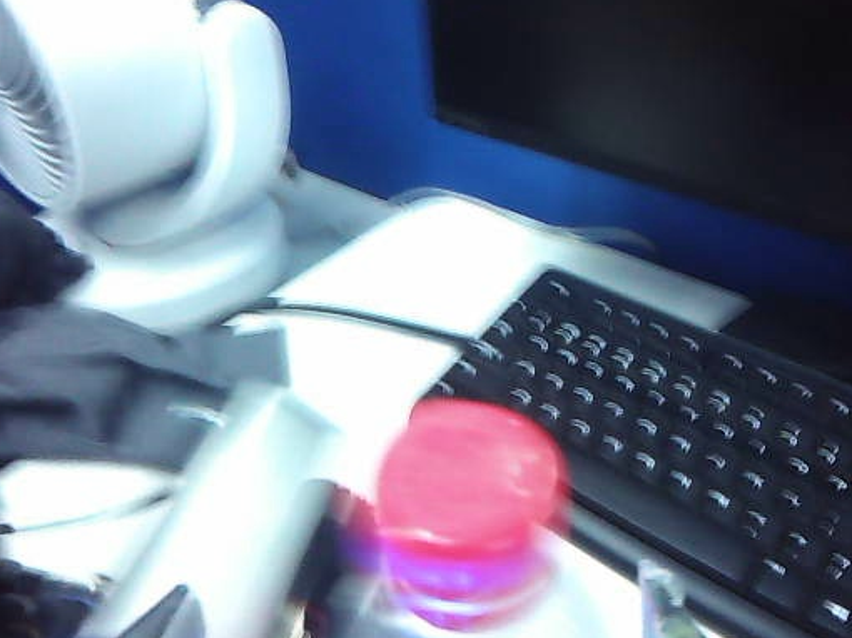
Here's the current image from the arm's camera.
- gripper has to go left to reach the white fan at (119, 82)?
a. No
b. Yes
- b.
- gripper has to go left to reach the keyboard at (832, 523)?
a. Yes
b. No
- b.
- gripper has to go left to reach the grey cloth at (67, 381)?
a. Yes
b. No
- a.
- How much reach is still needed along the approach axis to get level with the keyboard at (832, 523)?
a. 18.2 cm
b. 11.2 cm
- a.
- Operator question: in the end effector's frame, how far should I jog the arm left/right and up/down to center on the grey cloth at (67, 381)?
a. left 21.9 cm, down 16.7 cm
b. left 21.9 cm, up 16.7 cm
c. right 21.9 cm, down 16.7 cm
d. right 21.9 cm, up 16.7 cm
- a.
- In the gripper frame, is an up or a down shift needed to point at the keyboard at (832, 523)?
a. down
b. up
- a.
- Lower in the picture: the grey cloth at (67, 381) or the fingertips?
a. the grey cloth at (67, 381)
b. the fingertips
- b.
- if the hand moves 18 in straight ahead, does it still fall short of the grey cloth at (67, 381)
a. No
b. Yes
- a.
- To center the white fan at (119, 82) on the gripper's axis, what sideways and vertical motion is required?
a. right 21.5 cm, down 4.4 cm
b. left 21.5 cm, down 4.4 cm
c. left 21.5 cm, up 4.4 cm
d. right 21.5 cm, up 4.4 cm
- b.
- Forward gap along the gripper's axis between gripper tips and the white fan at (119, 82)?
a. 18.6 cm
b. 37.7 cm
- b.
